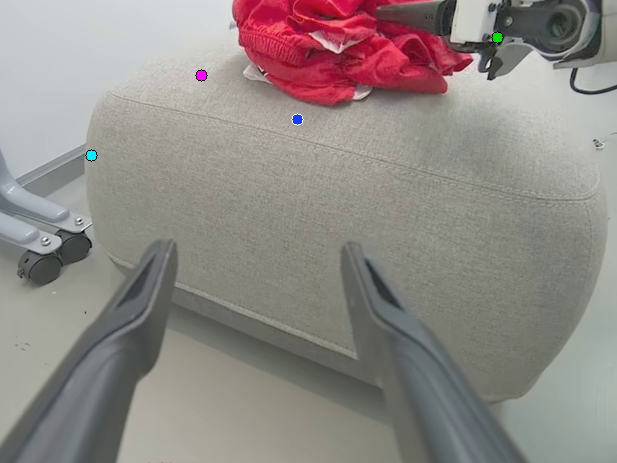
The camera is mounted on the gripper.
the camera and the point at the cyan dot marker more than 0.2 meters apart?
yep
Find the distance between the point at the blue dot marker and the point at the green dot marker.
about 0.168 meters
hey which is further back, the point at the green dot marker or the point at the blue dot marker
the point at the blue dot marker
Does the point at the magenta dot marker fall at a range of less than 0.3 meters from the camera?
nope
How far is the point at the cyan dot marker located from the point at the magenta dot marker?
about 0.159 meters
